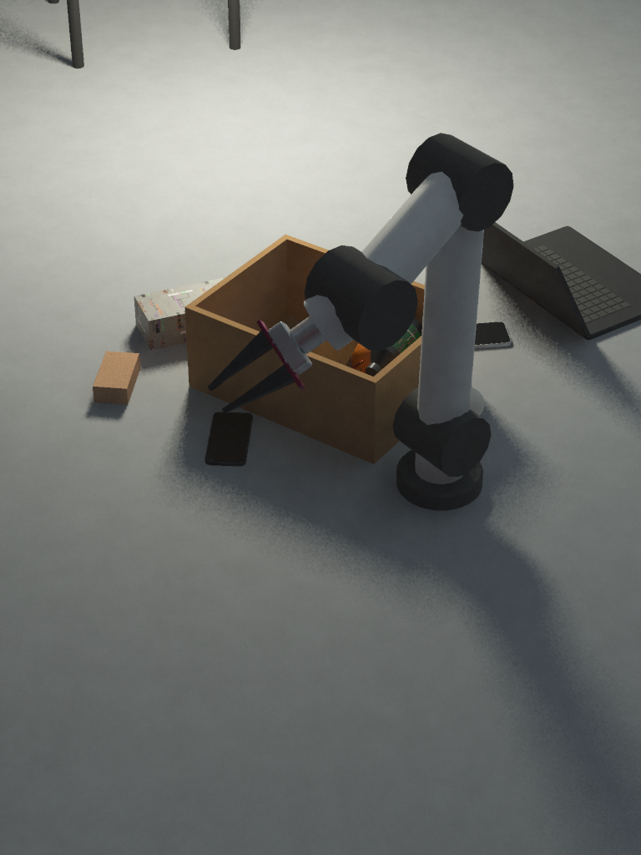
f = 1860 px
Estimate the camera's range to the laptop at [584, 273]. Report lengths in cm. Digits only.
363
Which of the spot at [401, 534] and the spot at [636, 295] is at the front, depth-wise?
spot at [401, 534]
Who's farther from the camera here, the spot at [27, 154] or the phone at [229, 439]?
spot at [27, 154]
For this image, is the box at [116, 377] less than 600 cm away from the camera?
Yes
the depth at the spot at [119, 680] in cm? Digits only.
275
